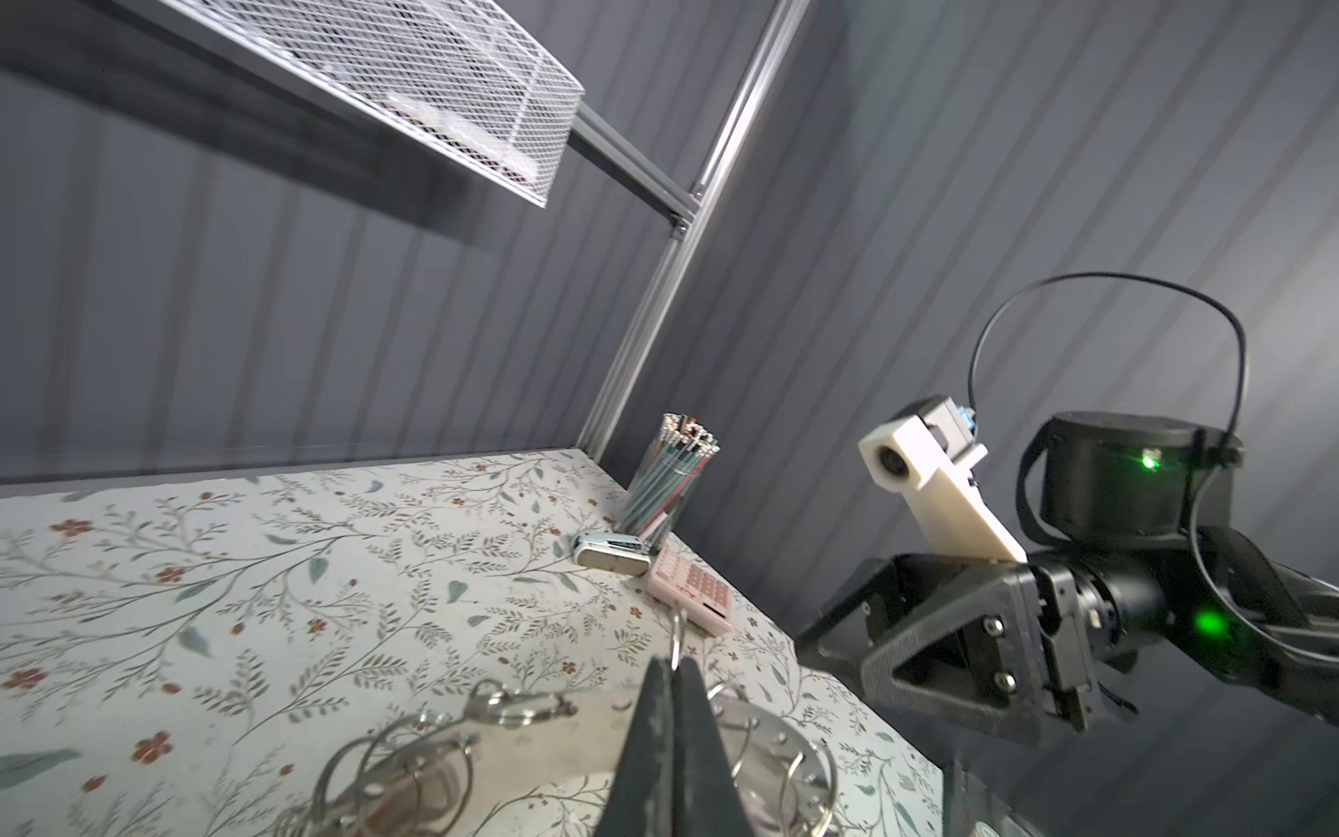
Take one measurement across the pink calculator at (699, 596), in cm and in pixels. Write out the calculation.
Real span ≈ 11.7 cm
Endpoints: (653, 565), (729, 616)
Apparent span = √((729 - 653)² + (616 - 565)²) = 92 px
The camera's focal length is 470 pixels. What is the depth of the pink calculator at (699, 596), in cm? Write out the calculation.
Depth = focal length × real span / apparent span = 470 × 11.7 / 92 = 59.8 cm
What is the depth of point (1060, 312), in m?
0.574
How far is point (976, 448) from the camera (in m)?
0.247
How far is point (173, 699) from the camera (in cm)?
29.5
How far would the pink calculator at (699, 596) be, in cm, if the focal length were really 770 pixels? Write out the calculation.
Depth = focal length × real span / apparent span = 770 × 11.7 / 92 = 97.9 cm
